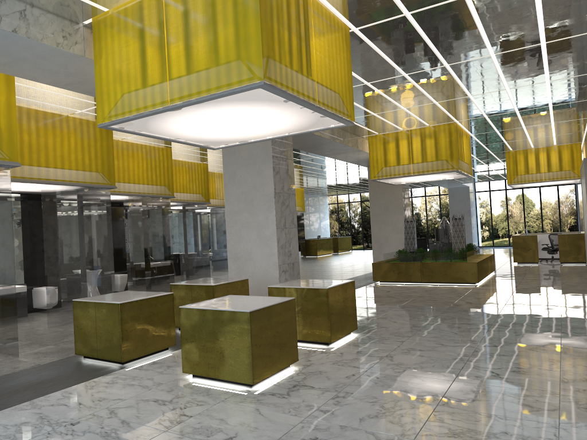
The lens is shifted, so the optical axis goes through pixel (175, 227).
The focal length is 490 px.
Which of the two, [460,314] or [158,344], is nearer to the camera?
[158,344]

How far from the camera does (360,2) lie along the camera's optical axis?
7891 millimetres

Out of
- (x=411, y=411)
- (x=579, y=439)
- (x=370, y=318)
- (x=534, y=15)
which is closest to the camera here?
(x=579, y=439)

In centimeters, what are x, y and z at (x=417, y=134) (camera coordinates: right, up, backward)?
(912, 347, -1833)

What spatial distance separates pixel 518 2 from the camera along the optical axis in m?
8.15

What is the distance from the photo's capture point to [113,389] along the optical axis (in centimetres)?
740

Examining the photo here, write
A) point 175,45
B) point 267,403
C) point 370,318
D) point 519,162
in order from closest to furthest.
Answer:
point 267,403
point 175,45
point 370,318
point 519,162

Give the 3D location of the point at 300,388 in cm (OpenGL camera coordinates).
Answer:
(180, -232, -702)

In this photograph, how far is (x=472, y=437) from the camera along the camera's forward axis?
516 cm

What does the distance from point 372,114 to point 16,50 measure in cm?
1199

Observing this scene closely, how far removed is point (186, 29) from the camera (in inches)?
271

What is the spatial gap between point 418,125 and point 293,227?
7536mm

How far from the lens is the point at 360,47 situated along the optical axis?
9.87 meters

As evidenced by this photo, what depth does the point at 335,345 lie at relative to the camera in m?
9.51

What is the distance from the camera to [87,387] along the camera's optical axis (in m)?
7.61

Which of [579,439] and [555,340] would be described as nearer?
[579,439]

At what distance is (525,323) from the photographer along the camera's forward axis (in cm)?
1066

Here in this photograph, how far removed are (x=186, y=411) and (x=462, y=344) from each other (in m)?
5.97

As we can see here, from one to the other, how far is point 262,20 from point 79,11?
10.3 feet

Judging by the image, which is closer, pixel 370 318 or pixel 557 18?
pixel 557 18

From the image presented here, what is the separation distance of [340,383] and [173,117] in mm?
4727

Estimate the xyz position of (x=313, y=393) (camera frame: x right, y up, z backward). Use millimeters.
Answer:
(1925, -2305, -6796)

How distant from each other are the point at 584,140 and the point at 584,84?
10996 millimetres
